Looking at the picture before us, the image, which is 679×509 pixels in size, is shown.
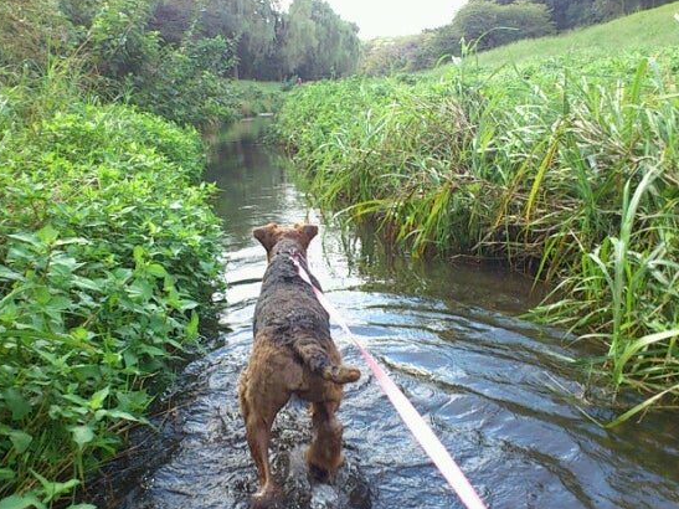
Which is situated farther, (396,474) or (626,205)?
(626,205)

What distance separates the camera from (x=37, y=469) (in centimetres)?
210

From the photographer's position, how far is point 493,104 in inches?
231

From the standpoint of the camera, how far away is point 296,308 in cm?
262

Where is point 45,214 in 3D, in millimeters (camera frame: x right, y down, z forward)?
(-1843, -252, 3175)

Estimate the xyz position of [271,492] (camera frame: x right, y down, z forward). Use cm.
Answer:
(-30, 105, 230)

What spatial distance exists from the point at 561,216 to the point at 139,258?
3.60 m

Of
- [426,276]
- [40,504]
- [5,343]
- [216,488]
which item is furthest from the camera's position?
[426,276]

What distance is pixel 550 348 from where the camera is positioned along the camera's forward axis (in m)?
3.80

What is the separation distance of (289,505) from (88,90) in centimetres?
996

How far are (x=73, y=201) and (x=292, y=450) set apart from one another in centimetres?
235

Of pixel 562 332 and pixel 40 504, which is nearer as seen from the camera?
pixel 40 504

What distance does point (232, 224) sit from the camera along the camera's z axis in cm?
831

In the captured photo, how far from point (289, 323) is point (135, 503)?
107 cm

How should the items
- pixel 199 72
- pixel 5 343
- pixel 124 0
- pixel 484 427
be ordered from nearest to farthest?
pixel 5 343, pixel 484 427, pixel 124 0, pixel 199 72

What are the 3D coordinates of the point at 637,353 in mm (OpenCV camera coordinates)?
(1827, 607, 3321)

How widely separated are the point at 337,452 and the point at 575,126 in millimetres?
3465

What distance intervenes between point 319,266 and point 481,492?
3.92m

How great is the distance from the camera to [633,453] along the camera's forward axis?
2.68 metres

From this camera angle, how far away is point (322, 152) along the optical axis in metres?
10.3

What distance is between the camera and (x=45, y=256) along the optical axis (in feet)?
7.65

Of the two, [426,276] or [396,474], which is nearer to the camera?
[396,474]

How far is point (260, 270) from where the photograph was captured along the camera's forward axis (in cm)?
598
